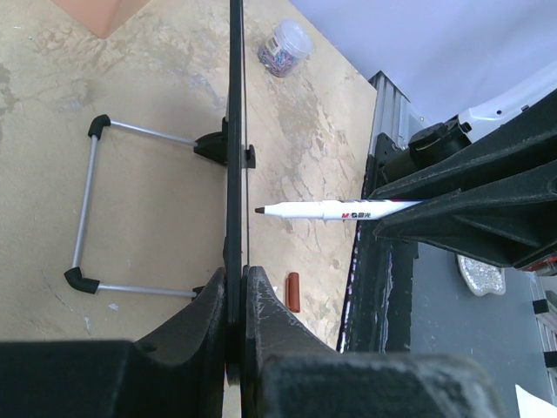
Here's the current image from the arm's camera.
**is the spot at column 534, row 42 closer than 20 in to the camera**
No.

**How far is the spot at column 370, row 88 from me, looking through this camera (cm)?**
74.3 cm from the camera.

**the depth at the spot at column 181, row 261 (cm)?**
33.2 cm, roughly.

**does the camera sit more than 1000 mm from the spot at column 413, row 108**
No.

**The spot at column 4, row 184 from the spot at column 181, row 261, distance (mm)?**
Around 148 mm, point to point.

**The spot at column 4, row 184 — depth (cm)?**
The camera is 26.4 cm from the spot at column 4, row 184.

